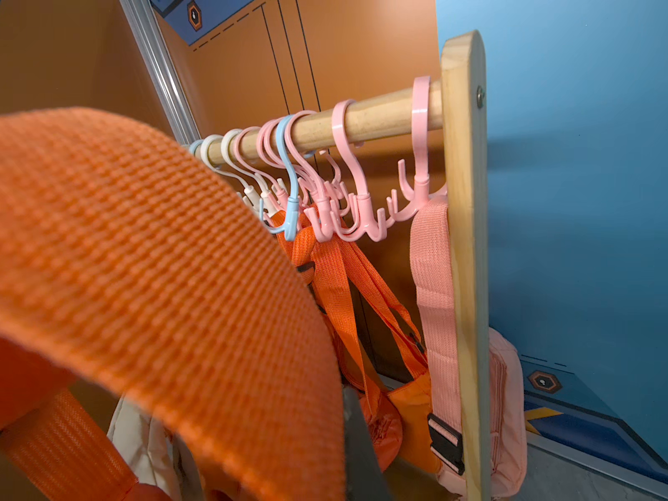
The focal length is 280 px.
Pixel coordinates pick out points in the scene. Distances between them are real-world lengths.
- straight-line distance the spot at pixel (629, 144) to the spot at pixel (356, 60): 34 centimetres.
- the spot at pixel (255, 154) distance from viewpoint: 30 centimetres.
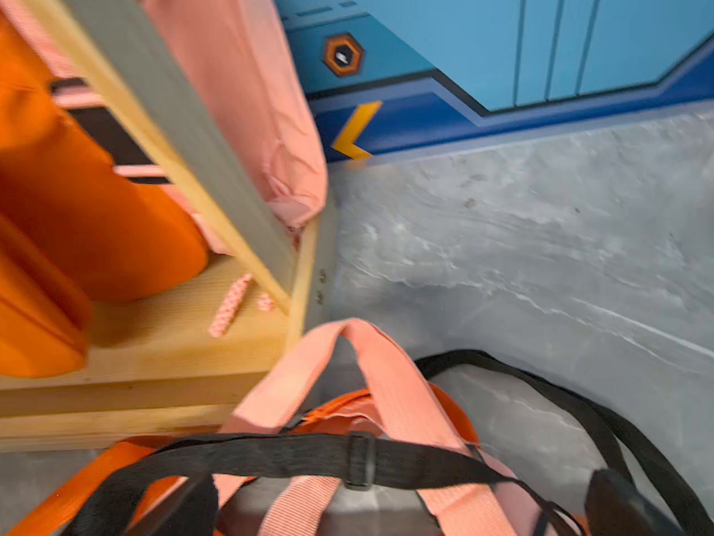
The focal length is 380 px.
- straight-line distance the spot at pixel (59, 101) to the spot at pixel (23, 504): 33 centimetres.
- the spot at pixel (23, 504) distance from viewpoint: 36 centimetres.
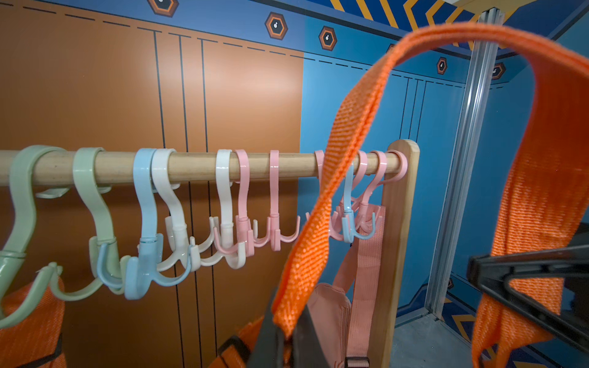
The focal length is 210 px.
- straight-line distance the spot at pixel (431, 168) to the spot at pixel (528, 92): 28 centimetres.
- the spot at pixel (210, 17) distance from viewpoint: 36 centimetres.
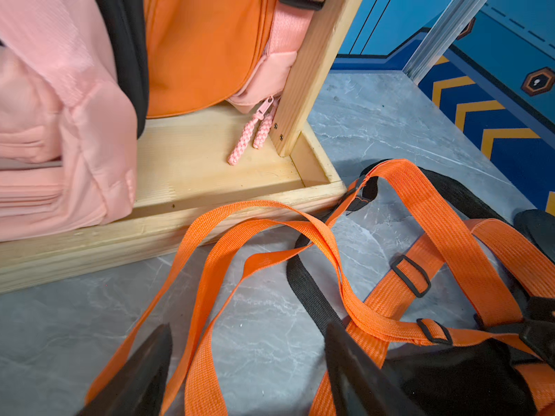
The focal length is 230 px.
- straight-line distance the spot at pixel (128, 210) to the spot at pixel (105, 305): 9 centimetres.
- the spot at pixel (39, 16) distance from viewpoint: 9 centimetres.
